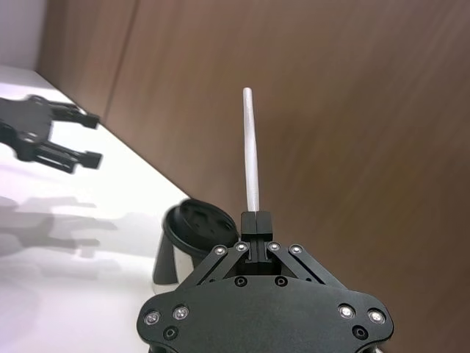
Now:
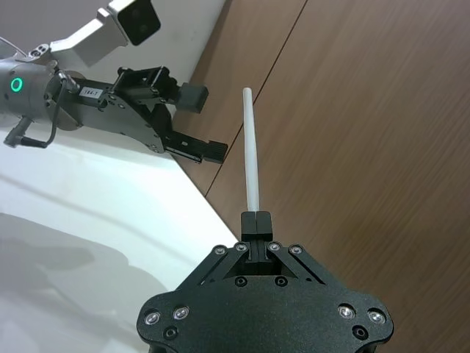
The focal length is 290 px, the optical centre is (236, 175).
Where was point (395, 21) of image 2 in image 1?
out of view
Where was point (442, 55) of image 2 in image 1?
out of view
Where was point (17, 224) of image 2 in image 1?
out of view
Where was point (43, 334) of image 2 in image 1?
out of view
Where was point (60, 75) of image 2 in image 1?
out of view
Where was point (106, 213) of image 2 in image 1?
out of view
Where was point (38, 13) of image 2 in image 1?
out of view
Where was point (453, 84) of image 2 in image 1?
out of view
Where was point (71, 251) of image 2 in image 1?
out of view
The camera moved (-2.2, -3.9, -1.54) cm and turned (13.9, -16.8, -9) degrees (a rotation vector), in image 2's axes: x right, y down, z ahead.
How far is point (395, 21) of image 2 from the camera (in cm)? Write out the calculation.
Match in image 1: out of view, so can't triangulate
Depth ≈ 55.9 cm
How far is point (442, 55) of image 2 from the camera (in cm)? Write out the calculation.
Match in image 1: out of view, so can't triangulate
Depth ≈ 48.3 cm
